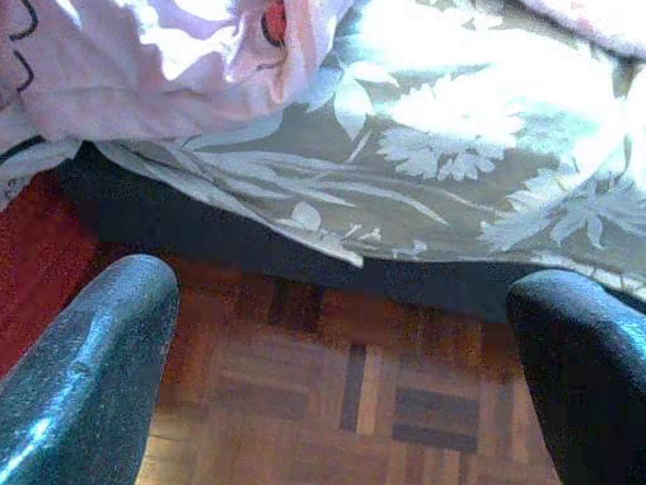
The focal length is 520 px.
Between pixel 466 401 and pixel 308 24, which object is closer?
pixel 308 24

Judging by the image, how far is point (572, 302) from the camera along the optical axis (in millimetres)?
84

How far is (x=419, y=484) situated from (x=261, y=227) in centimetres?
41.6

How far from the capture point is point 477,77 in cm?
40.7

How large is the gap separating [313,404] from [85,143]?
1.462 feet

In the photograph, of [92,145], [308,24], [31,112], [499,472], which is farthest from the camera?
[499,472]

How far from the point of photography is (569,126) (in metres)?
0.41

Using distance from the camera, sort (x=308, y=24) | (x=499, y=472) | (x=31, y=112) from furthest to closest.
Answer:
(x=499, y=472) > (x=31, y=112) > (x=308, y=24)

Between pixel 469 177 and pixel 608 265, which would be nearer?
pixel 469 177

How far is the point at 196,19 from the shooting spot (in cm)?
34.7

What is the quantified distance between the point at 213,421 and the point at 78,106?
17.87 inches

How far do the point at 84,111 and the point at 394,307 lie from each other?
21.15 inches

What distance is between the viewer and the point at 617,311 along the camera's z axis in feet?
0.25

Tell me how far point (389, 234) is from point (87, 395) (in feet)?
1.55

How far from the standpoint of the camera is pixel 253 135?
0.43m

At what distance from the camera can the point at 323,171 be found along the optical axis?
1.495ft

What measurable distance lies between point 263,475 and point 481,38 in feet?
1.86

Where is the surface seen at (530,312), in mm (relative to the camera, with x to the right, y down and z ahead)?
(38, 13, 94)

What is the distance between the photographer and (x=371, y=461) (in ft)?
2.25

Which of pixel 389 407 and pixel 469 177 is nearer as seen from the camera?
pixel 469 177

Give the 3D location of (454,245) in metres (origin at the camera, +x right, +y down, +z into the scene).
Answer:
(0.133, 0.003, 0.515)

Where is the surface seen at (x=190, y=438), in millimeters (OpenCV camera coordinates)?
(-176, 261, 661)

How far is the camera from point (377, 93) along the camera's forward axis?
1.317ft
